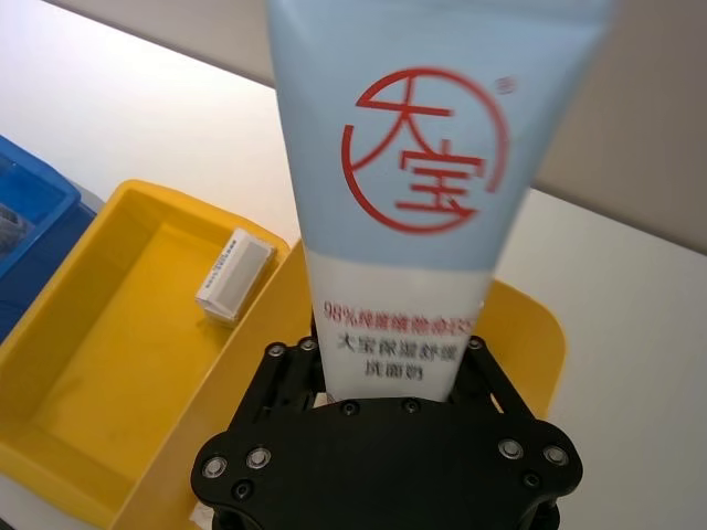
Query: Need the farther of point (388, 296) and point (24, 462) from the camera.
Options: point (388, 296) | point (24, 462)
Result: point (24, 462)
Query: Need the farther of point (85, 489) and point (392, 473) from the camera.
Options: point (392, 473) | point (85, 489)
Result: point (85, 489)
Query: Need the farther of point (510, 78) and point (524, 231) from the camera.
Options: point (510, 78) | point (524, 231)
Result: point (524, 231)
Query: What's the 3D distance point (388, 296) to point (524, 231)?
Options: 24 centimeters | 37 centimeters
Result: 37 centimeters
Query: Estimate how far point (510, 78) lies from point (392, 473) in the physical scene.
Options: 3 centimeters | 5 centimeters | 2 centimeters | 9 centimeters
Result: 9 centimeters
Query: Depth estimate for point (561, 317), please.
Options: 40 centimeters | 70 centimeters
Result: 40 centimeters
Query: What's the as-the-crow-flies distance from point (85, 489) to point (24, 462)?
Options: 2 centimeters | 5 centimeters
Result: 5 centimeters
